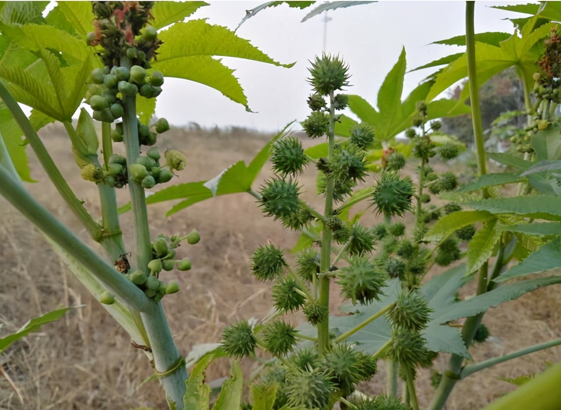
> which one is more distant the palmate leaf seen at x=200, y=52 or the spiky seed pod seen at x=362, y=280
the palmate leaf
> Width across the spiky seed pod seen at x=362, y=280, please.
2.5 cm
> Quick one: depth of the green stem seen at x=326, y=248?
31.2 cm
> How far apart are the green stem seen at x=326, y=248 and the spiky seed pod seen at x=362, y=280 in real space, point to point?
4.3 cm
